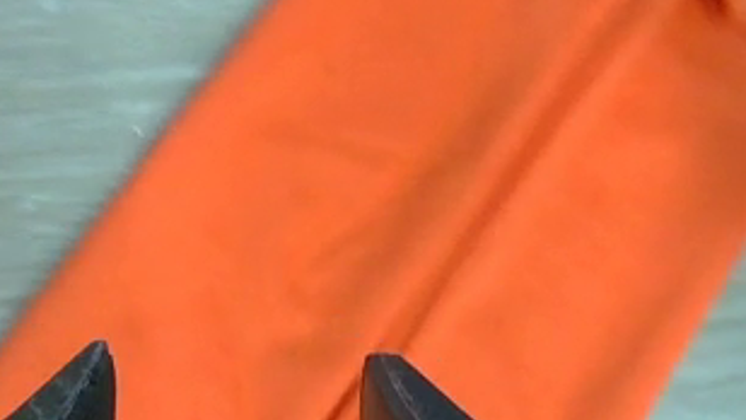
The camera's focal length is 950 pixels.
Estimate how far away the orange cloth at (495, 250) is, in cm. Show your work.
Physical size ≈ 21.6 cm
Edge pixels: (223, 69), (671, 367)
Size in pixels = √((671 - 223)² + (367 - 69)²) = 538 px
Depth = focal length × physical size / size in pixels = 950 × 21.6 / 538 = 38.1 cm
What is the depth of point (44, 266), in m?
0.34
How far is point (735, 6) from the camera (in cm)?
39.1
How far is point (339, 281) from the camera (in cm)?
36.0
